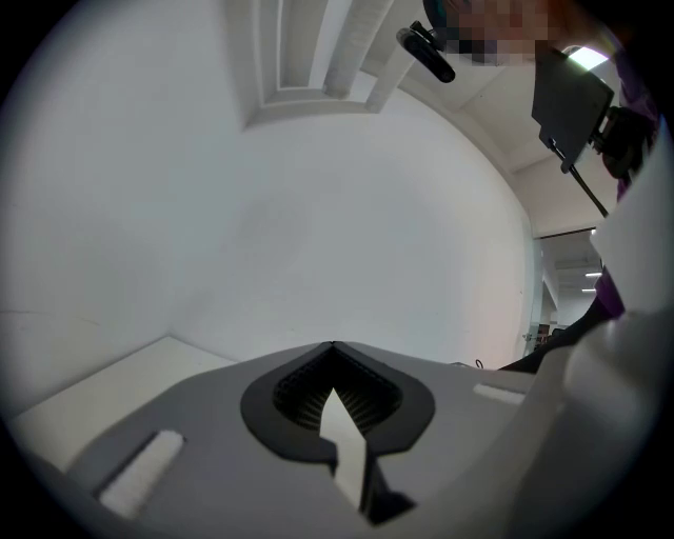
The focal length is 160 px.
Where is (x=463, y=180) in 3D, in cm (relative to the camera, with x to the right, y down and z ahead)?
(80.8, -55.7, 77.6)

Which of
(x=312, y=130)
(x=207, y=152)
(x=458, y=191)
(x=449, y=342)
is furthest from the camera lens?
(x=458, y=191)

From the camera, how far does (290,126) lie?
0.525 m

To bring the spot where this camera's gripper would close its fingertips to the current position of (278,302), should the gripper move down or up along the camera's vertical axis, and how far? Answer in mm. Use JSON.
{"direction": "down", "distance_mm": 55}

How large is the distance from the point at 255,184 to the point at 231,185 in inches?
3.46

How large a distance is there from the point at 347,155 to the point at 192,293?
763 mm

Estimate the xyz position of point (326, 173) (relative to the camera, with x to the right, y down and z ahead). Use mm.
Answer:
(-37, -357, 546)

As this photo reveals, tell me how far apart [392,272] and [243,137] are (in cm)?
79.8

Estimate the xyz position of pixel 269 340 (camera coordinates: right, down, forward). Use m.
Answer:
(-0.213, 0.230, 0.453)

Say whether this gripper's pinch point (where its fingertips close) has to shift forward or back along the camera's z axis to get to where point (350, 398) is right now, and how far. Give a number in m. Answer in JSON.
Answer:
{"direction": "back", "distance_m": 0.021}

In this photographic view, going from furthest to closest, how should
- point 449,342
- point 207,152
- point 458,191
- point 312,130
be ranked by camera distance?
point 458,191 → point 449,342 → point 312,130 → point 207,152

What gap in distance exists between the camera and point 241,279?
0.449 m

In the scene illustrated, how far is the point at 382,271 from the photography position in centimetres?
56.9

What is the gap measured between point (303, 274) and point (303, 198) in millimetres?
262

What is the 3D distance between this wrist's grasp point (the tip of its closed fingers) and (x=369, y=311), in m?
0.457

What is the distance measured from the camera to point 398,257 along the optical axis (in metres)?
0.591

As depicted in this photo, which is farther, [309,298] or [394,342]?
[394,342]

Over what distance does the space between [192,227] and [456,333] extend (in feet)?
3.935

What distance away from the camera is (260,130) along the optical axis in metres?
0.493

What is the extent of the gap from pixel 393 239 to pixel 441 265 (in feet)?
0.936

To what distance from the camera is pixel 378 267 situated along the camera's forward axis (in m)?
0.566

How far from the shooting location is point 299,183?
0.518m

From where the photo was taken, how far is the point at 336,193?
54.9 centimetres

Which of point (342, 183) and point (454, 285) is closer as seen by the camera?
point (342, 183)

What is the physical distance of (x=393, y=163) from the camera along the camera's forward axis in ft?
2.069

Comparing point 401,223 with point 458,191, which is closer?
point 401,223

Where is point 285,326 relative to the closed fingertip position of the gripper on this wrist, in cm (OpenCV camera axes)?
(-16.8, 13.3, 36.1)
